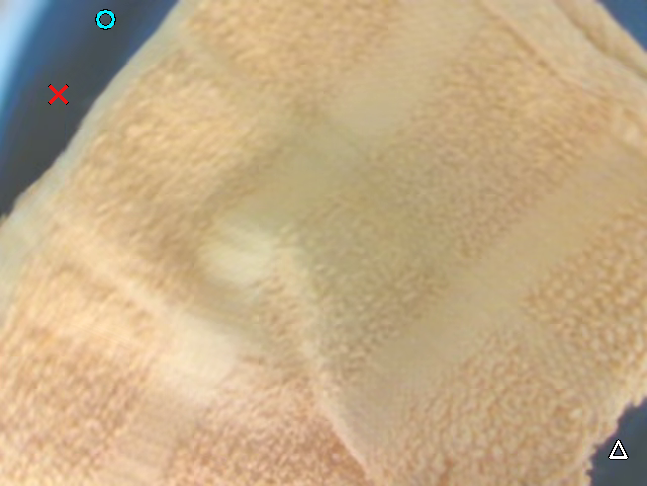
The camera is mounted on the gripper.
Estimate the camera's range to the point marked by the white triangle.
18.0 cm
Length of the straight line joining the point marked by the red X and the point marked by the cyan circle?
2.5 cm
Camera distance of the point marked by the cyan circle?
17.2 cm
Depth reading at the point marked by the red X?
17.2 cm
